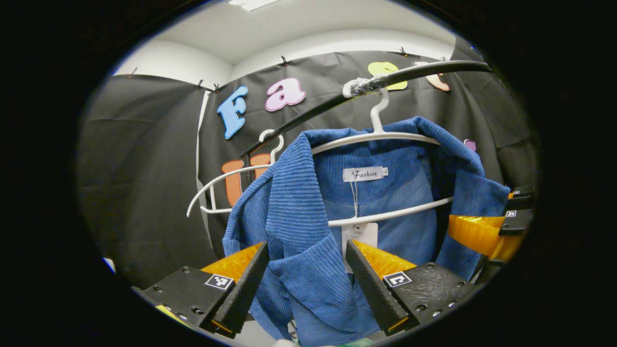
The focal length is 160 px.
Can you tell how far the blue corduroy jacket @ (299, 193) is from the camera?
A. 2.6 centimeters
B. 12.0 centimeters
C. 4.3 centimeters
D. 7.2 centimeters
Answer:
B.
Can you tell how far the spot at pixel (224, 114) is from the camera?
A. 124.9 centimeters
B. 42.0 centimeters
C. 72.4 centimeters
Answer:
C.
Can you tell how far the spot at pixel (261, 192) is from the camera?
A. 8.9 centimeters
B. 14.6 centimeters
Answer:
B.
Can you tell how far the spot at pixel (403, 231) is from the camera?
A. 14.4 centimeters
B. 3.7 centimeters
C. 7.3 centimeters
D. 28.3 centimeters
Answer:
A.
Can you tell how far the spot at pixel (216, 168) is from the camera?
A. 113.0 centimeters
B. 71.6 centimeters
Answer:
B.
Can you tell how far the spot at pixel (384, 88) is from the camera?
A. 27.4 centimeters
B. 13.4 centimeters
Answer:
B.
